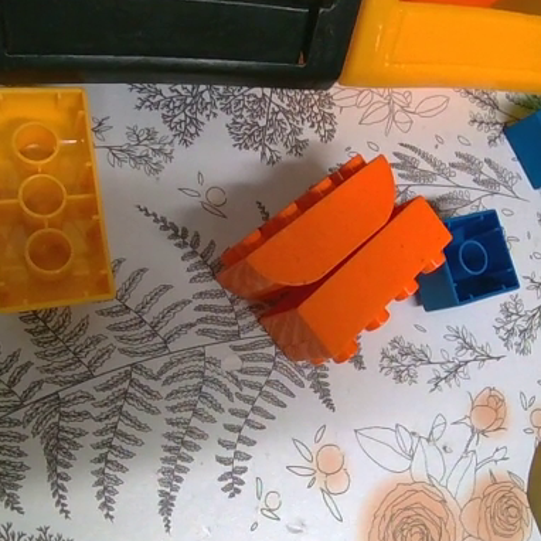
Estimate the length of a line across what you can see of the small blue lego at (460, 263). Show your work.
Actual size ~ 3.2 cm
Edge pixels: (447, 218), (472, 303)
Size in the image = sqrt((472 - 447)**2 + (303 - 218)**2) = 89 px
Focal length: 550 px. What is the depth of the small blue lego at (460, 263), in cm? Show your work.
Distance = focal length * actual size / size in the image = 550 * 3.2 / 89 = 19.8 cm
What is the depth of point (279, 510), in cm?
18.2
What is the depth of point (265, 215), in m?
0.201
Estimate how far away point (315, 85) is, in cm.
18.6
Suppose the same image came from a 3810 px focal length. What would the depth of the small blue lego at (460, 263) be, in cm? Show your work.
Distance = focal length * actual size / size in the image = 3810 * 3.2 / 89 = 137.0 cm
